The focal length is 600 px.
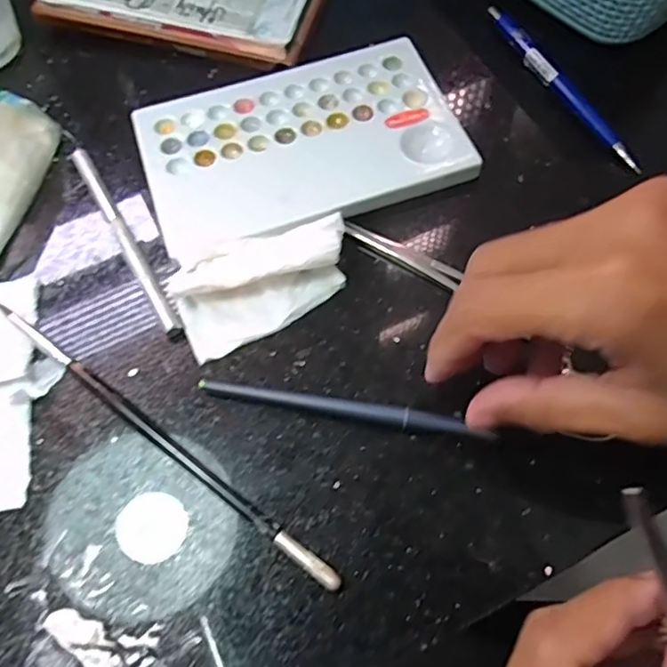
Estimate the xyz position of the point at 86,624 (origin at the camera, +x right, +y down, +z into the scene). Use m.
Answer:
(-0.089, 0.104, 0.214)

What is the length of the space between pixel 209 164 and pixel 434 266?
0.12m

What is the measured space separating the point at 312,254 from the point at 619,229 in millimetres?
128

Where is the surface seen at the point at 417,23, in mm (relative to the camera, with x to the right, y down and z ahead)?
(54, -200, 384)

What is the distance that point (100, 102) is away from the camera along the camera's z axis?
0.33 meters

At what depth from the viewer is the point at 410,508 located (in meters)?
0.23

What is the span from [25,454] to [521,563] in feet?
0.65

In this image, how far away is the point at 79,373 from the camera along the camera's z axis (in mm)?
251

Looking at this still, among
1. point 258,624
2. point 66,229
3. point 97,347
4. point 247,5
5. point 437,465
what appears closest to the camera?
point 258,624

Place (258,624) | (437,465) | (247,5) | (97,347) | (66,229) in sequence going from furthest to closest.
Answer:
1. (247,5)
2. (66,229)
3. (97,347)
4. (437,465)
5. (258,624)

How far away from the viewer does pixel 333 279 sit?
0.882 ft

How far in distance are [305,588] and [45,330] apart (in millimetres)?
158

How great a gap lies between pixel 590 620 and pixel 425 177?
0.646 feet

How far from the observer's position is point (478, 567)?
0.22m

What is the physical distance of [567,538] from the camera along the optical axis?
0.728 ft

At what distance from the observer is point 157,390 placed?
0.25m

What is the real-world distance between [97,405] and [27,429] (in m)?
0.03

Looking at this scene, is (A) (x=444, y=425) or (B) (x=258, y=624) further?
(A) (x=444, y=425)

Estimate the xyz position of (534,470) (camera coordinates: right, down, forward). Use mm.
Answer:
(79, 54, 235)

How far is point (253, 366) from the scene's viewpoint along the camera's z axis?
0.841 feet

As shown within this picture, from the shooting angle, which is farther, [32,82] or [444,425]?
[32,82]

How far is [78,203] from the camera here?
29.5cm

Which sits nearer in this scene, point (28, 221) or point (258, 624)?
point (258, 624)
